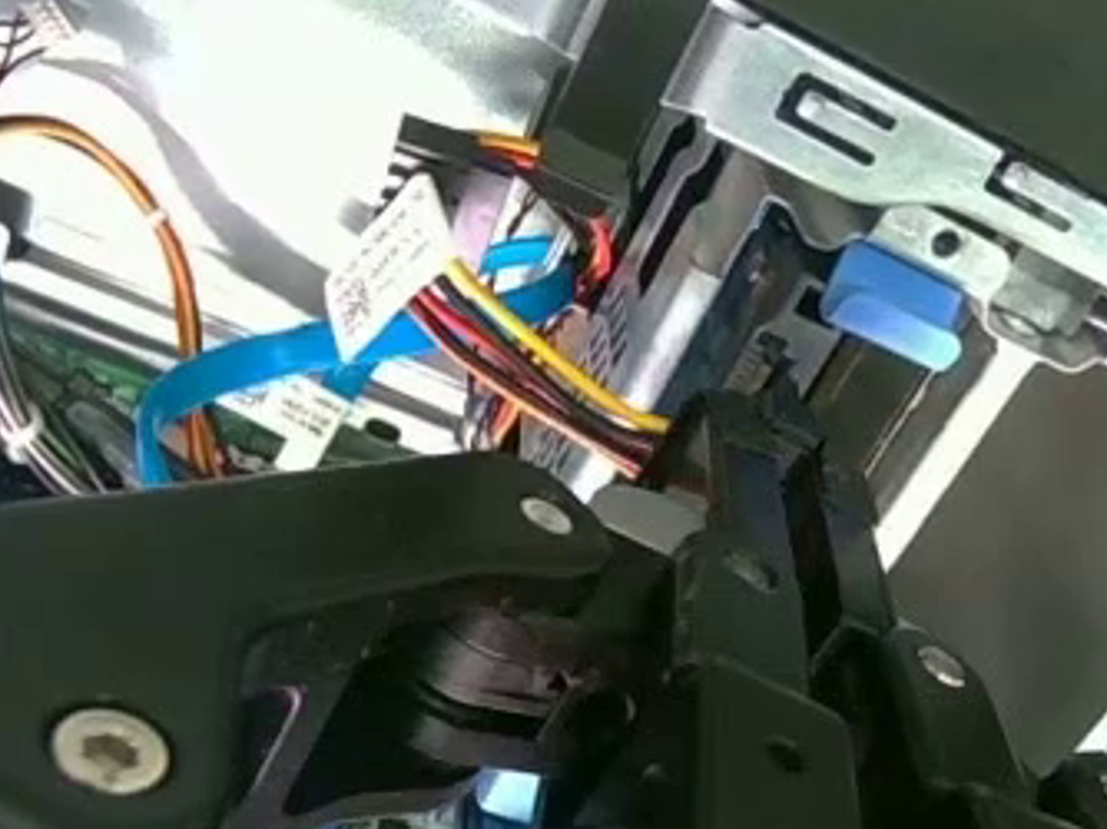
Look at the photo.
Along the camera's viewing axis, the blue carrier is fifteen centimetres out.
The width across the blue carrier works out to one centimetre.
